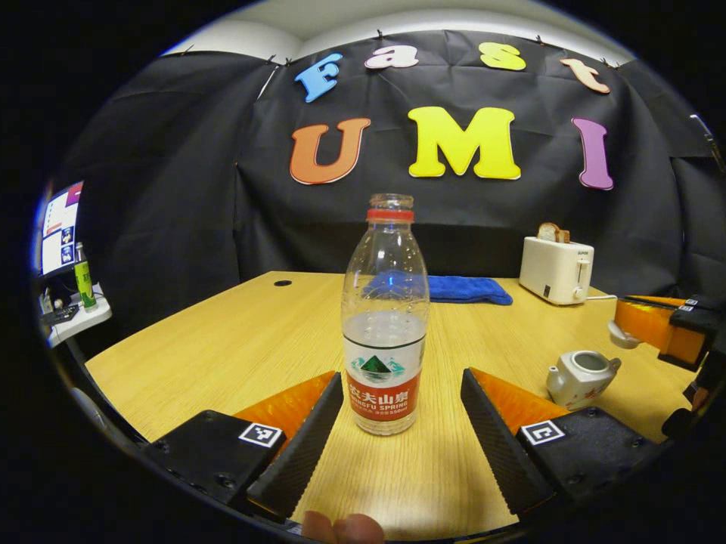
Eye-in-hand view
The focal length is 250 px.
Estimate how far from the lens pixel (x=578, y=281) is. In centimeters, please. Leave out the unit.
34.3
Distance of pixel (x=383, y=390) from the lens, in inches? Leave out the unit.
5.6
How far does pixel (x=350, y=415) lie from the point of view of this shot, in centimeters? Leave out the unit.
18.6
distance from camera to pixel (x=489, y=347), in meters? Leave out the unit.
0.275
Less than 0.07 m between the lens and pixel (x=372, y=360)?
no
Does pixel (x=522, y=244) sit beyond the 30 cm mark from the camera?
yes
